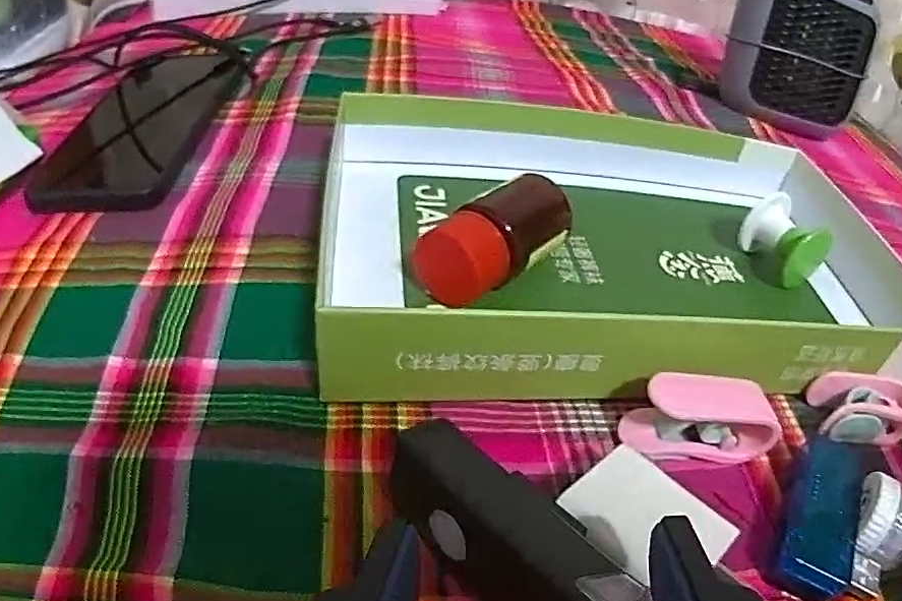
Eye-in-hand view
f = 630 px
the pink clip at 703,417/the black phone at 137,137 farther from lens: The black phone
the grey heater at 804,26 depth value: 364 mm
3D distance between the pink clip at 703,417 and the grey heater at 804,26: 353 mm
